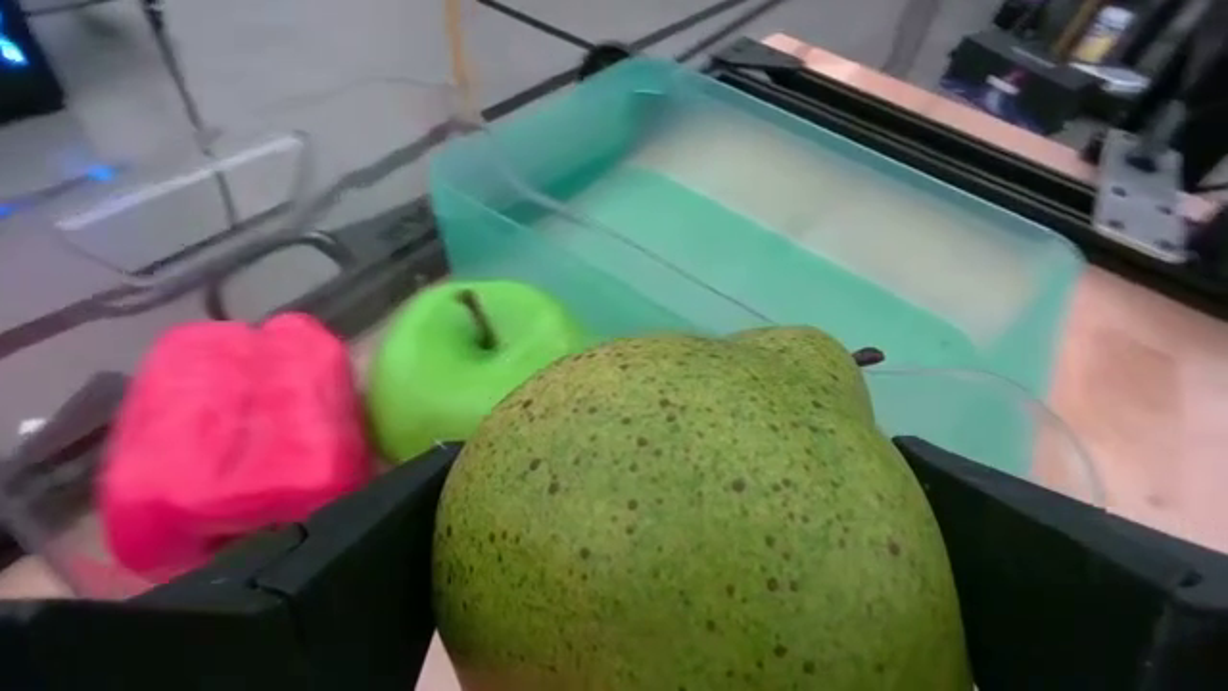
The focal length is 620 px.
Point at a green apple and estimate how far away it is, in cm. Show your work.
Position in the image: (461, 365)
Endpoints: (368, 422), (538, 290)
Span in the image = √((538 − 368)² + (422 − 290)²) = 215 px
True span ≈ 6.5 cm
Distance from the camera = focal length × true span ÷ span in the image = 620 × 6.5 ÷ 215 = 18.7 cm
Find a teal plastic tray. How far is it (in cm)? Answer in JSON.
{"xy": [768, 212], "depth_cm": 35.7}
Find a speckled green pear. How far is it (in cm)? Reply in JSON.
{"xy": [703, 517], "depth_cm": 6.9}
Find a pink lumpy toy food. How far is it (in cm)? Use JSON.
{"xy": [231, 427], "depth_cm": 16.0}
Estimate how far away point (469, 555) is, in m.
0.076
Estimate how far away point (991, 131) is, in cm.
49.3
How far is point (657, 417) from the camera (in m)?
0.076
